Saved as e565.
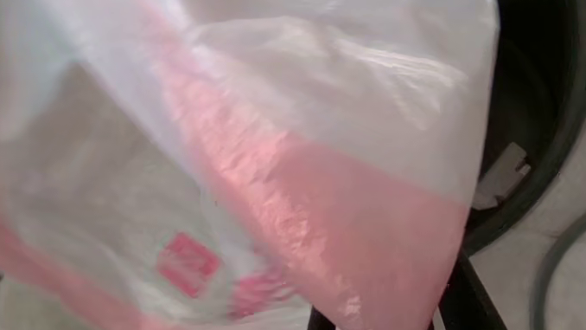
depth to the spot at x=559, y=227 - 49.4 centimeters
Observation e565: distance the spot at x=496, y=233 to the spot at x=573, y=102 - 7.3 centimeters
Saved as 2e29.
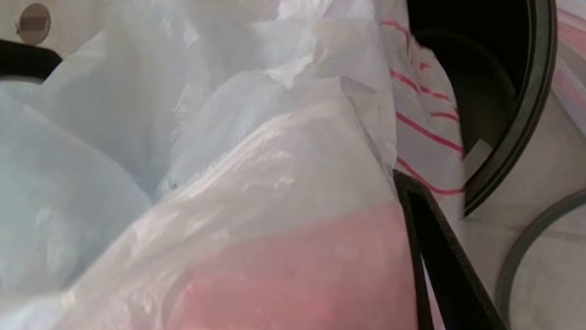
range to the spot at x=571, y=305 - 49.5 centimeters
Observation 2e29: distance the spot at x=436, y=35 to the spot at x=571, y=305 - 29.2 centimeters
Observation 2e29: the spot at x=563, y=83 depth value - 48.7 centimeters
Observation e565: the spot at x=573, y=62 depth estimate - 26.3 centimeters
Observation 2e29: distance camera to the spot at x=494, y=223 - 52.9 centimeters
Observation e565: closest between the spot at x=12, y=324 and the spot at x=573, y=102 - the spot at x=573, y=102
